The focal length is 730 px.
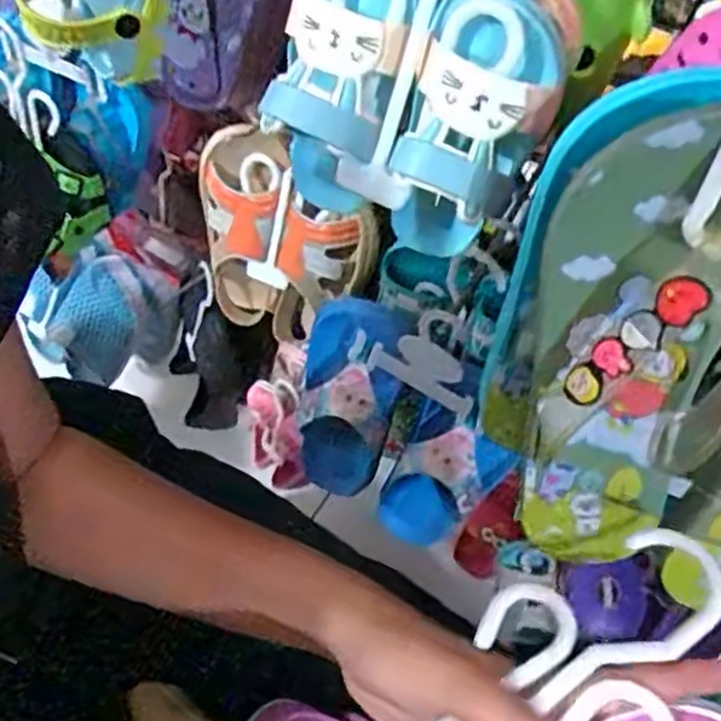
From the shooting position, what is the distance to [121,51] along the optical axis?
0.41m

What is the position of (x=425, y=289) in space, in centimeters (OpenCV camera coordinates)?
(4.9, -5.3, 54.7)

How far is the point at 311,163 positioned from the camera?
0.40 meters

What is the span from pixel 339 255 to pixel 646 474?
13.44 inches

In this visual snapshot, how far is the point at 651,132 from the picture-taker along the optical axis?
0.797 ft

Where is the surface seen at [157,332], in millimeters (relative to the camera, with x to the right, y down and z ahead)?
(-272, -38, 976)

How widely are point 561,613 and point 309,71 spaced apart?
0.873ft

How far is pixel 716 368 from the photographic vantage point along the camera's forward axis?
0.963 feet

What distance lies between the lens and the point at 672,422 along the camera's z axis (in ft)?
1.01

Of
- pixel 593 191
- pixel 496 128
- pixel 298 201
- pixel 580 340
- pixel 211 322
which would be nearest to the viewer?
pixel 593 191

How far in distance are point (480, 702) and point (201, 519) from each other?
15.6 cm

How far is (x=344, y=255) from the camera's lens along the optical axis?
596 mm

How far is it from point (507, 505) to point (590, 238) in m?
0.56

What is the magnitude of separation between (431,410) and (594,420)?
0.828ft

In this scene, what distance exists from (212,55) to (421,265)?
0.695ft

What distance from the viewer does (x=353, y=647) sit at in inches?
11.82

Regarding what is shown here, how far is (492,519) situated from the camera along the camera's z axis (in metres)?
0.80

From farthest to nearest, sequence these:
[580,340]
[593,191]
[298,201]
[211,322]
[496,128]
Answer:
[211,322] > [298,201] > [496,128] > [580,340] > [593,191]

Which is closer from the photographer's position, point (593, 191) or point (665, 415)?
point (593, 191)

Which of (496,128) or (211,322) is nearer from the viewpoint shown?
(496,128)

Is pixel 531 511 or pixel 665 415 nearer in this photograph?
pixel 665 415

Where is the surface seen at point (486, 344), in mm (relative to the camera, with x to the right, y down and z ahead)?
(92, -12, 530)

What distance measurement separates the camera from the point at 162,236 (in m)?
0.90
